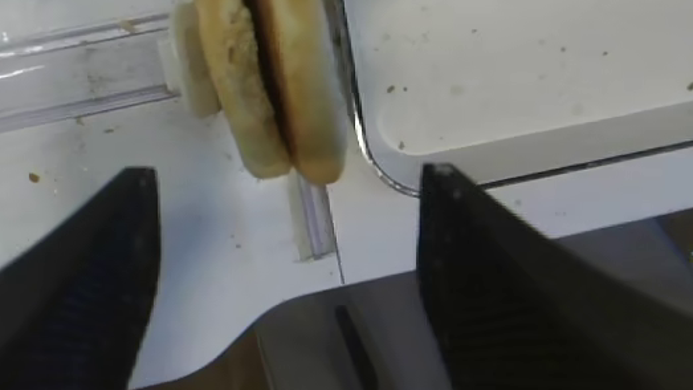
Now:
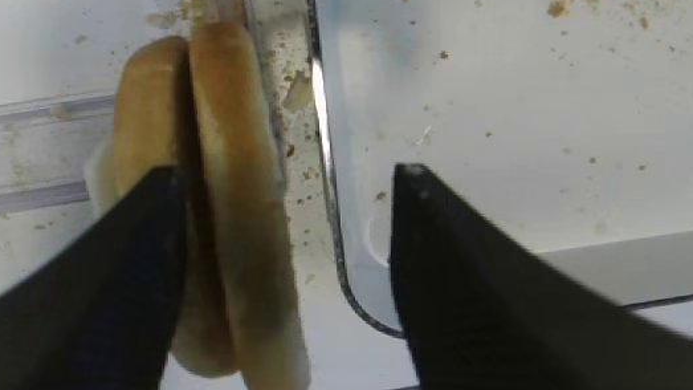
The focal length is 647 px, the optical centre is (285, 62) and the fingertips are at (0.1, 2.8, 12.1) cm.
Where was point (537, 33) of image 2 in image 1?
out of view
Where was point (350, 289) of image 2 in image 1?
[371, 154]
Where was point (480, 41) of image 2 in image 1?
out of view
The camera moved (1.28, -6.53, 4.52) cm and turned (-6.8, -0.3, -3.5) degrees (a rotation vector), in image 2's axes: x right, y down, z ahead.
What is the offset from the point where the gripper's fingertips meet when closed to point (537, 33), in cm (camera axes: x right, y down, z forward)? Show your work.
Match in image 1: out of view, so can't triangulate
Depth ≈ 21.7 cm
Right of the camera = (x - centre x) · depth / focal length = (537 - 285) · 21.7 / 647 = 8.5 cm
Down from the camera = (y - centre y) · depth / focal length = (33 - 62) · 21.7 / 647 = -1.0 cm
Offset = (right, down, depth) - fingertips = (8.5, -1.0, 21.7) - (0.1, 2.8, 12.1) = (8.4, -3.8, 9.6) cm
Between the fingers? no
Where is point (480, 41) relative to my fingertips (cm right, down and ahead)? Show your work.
Match in image 1: out of view, so can't triangulate
Depth ≈ 21.7 cm
Right of the camera = (x - centre x) · depth / focal length = (480 - 285) · 21.7 / 647 = 6.5 cm
Down from the camera = (y - centre y) · depth / focal length = (41 - 62) · 21.7 / 647 = -0.7 cm
Offset = (right, down, depth) - fingertips = (6.5, -0.7, 21.7) - (0.1, 2.8, 12.1) = (6.4, -3.5, 9.6) cm
Between the fingers? no
